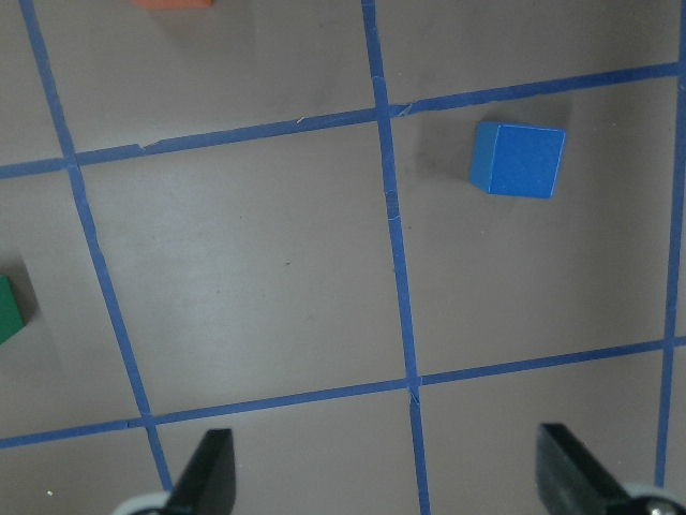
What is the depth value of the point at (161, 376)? About 44.5cm.
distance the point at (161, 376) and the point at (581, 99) About 42.0cm.
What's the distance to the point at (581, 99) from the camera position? About 38.7cm.
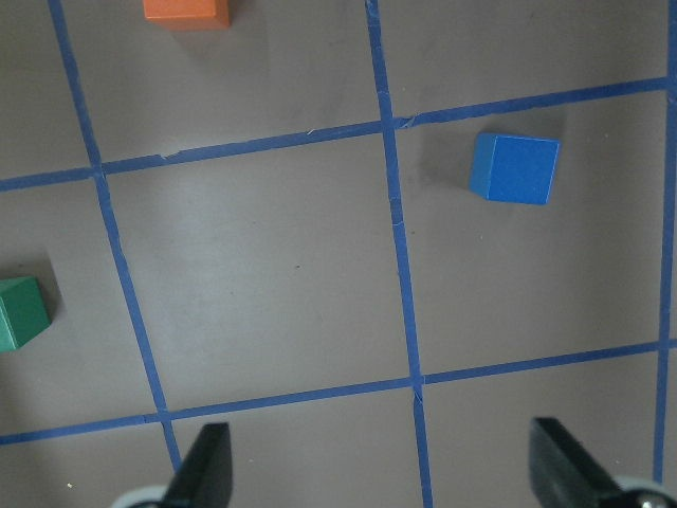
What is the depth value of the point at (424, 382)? About 47.1cm.
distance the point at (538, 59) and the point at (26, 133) About 42.1cm.
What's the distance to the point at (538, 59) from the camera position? About 39.5cm.
